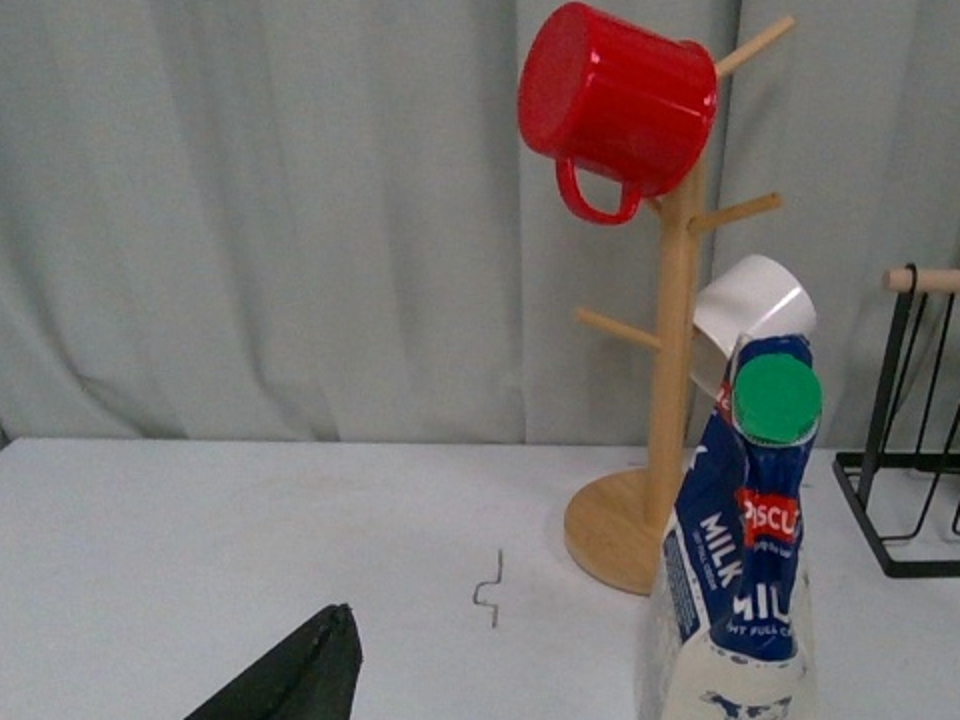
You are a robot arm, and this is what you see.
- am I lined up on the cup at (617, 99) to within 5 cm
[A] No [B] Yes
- B
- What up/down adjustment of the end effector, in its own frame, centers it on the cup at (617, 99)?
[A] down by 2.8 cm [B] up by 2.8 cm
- B
